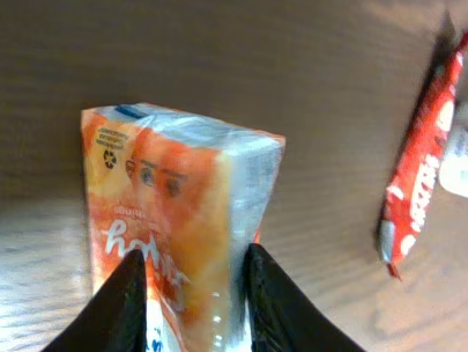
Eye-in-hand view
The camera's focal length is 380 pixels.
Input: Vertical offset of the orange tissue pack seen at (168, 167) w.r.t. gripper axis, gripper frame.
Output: up: 32 millimetres
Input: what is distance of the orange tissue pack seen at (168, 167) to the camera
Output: 81 millimetres
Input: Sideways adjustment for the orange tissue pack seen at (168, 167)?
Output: left: 4 millimetres
